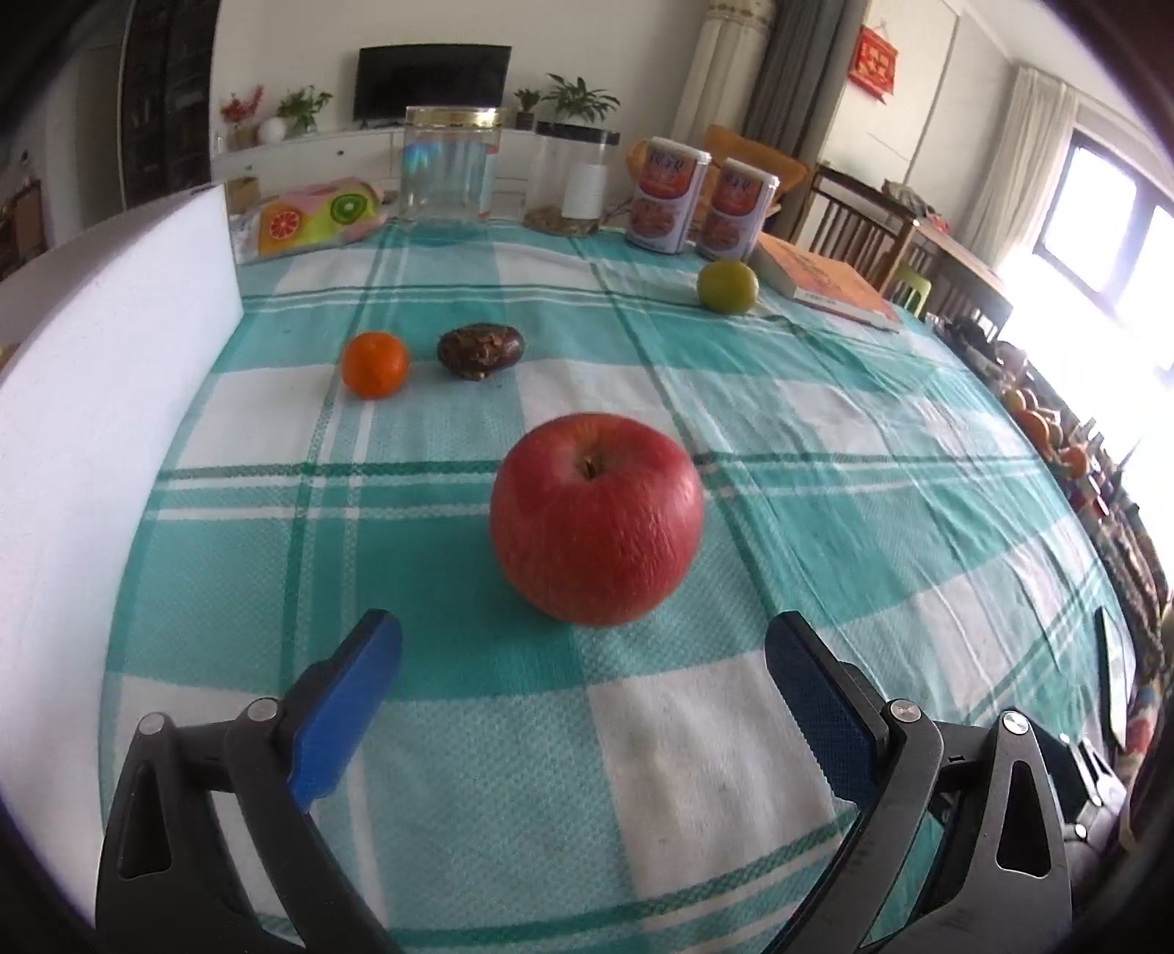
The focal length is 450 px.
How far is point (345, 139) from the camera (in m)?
1.671
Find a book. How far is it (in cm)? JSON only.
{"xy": [830, 283], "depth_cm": 44.1}
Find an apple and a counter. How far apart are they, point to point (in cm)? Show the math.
Apple: pixel (596, 518), depth ≈ 11.6 cm
Counter: pixel (734, 734), depth ≈ 13.1 cm
Offset across the image ≈ 9.0 cm
Depth offset = 13.1 - 11.6 = 1.5 cm
Total distance = √(offset across the image² + depth offset²) = √(9.0² + 1.5²) = 9.1 cm
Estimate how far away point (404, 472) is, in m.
0.178
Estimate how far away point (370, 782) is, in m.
0.101
